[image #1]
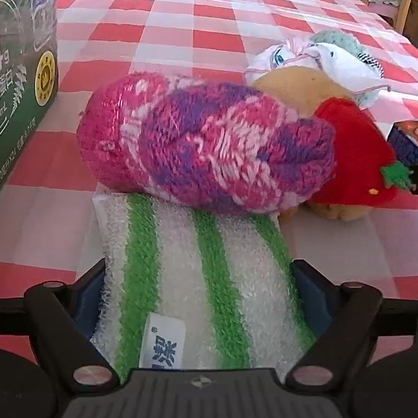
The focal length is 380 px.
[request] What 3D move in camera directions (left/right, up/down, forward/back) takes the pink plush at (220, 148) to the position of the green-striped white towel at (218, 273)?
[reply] Left by 1 millimetre / down by 48 millimetres / back by 7 millimetres
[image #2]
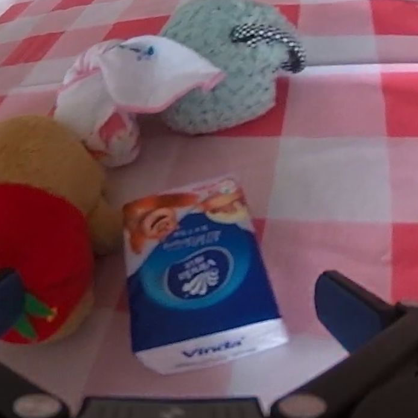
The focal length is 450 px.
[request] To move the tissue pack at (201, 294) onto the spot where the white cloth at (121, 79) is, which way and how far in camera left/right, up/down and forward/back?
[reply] Left by 33 millimetres / up by 83 millimetres / forward by 58 millimetres
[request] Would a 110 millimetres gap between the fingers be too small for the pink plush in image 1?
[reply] No
